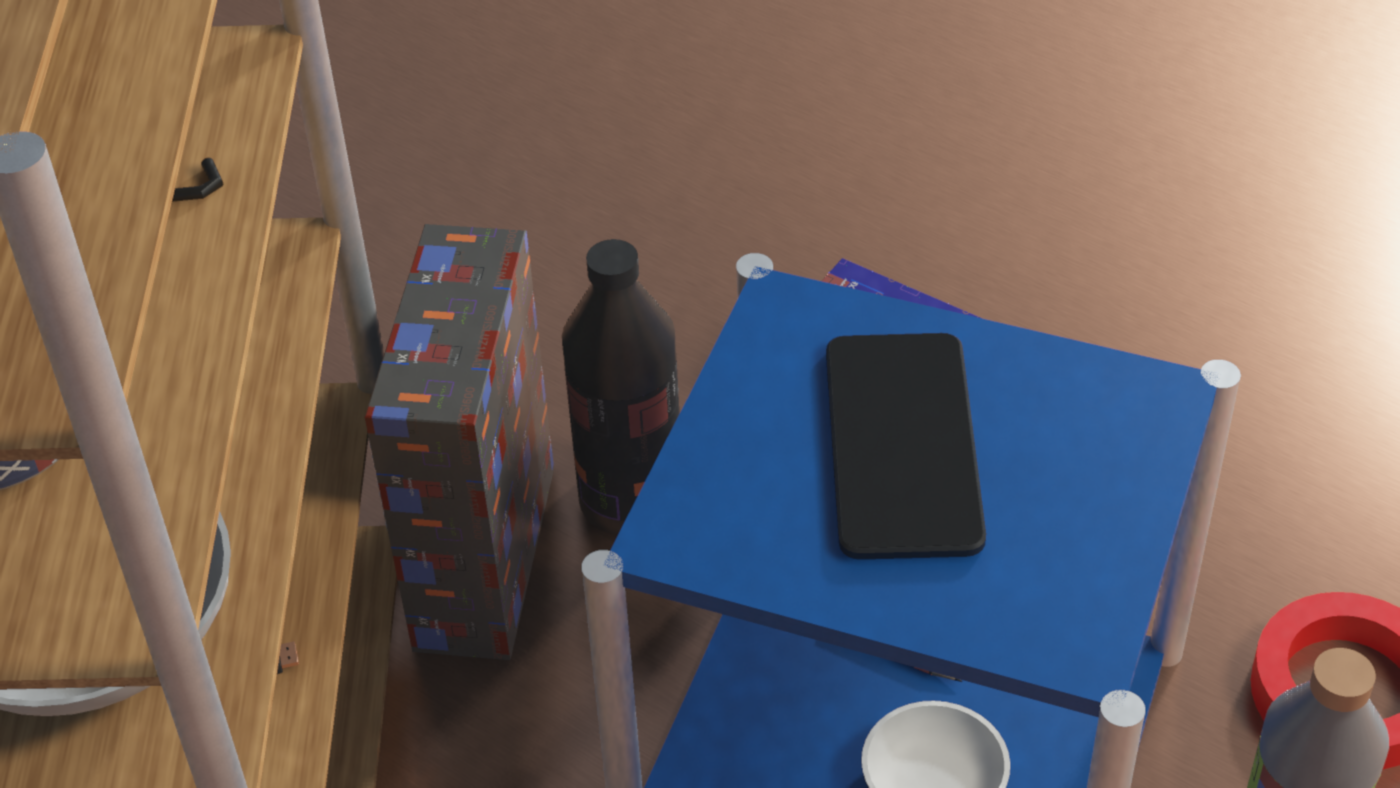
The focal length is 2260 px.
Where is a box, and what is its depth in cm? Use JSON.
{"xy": [463, 440], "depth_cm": 122.3}
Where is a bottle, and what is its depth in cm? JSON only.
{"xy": [617, 384], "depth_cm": 132.9}
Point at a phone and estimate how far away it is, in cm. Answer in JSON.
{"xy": [903, 447], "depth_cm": 114.0}
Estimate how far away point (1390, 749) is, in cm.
128.0
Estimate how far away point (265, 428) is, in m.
1.136
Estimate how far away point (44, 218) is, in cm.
68.6
